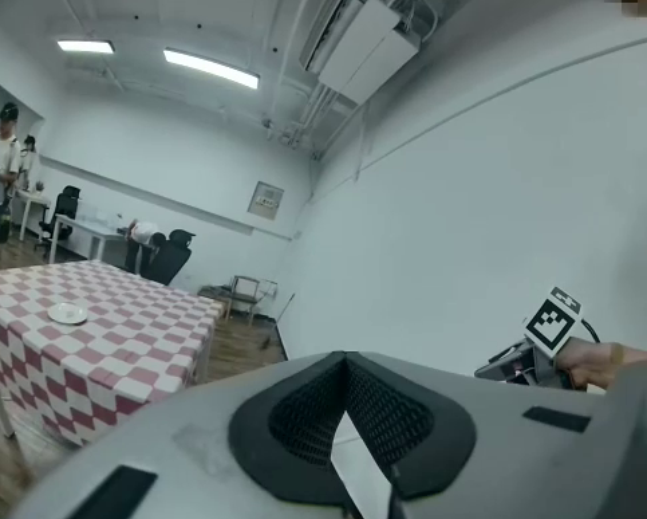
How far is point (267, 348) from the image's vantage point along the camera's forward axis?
95.42 inches

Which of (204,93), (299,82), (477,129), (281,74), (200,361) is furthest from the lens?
(204,93)

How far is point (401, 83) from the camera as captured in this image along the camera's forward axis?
1531 mm

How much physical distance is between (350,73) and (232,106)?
7.188 ft

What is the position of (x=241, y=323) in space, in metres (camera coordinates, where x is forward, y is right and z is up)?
(2.905, -1.232, -0.965)

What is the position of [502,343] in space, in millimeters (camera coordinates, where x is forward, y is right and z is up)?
(451, 529, -259)

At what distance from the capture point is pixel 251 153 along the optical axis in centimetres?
310.5

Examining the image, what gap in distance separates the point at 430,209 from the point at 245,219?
9.643 ft

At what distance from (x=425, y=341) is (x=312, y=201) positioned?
2.800m

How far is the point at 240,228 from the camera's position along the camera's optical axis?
3.189 m

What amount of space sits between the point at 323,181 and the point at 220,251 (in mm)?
1966

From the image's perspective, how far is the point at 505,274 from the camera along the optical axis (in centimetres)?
50.1

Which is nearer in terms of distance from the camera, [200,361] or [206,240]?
[200,361]

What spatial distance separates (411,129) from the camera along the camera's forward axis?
1.159m

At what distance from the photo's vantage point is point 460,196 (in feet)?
2.421

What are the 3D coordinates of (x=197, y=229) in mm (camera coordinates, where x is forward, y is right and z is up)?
(2964, -2001, 456)

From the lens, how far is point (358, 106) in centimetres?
196.6

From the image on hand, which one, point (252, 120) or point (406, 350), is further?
point (252, 120)

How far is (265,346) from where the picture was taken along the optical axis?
2428mm

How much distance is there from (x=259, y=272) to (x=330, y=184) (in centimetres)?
184.0

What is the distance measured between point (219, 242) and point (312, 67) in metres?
2.703

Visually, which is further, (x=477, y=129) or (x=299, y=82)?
(x=299, y=82)

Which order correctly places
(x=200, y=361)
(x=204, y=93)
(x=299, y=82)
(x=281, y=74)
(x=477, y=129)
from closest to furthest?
(x=477, y=129) → (x=200, y=361) → (x=281, y=74) → (x=299, y=82) → (x=204, y=93)
